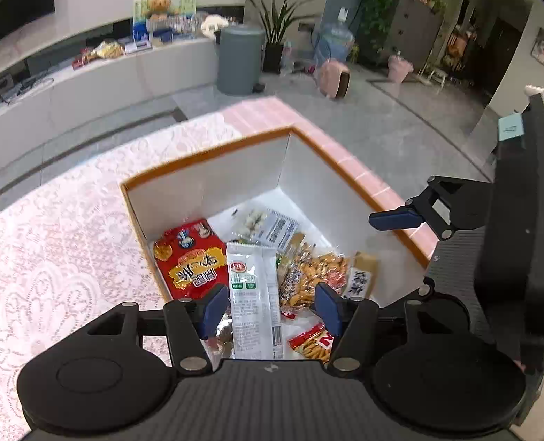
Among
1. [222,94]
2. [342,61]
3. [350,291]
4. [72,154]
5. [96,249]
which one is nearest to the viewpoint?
[350,291]

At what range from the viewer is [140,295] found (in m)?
0.25

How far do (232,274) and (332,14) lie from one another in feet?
7.35

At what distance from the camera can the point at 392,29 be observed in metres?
1.66

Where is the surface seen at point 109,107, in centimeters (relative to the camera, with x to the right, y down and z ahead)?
(-85.9, -60.9, 108.7)

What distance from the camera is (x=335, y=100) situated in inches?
58.04

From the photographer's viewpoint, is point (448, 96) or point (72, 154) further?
point (448, 96)

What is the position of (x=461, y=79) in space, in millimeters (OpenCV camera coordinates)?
(3230, -2433, 3050)

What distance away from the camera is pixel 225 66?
1.21 metres

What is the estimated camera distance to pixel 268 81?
4.934 feet

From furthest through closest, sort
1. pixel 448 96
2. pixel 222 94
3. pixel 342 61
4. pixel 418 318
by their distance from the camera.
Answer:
1. pixel 448 96
2. pixel 342 61
3. pixel 222 94
4. pixel 418 318

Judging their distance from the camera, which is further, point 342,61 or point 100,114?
point 342,61

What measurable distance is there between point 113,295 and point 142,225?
0.290 ft

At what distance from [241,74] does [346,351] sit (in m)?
1.45

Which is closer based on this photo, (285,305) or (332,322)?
(332,322)

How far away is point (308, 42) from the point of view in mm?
1768

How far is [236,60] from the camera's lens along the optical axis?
1.17 meters

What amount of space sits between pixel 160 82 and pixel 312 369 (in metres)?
1.50

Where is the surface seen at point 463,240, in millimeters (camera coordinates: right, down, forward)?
(106, 10, 115)

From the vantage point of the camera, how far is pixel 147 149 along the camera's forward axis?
1.276 ft

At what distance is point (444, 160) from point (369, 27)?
1.45m

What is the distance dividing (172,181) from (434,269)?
0.23m

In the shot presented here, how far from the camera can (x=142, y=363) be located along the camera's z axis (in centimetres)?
5.4
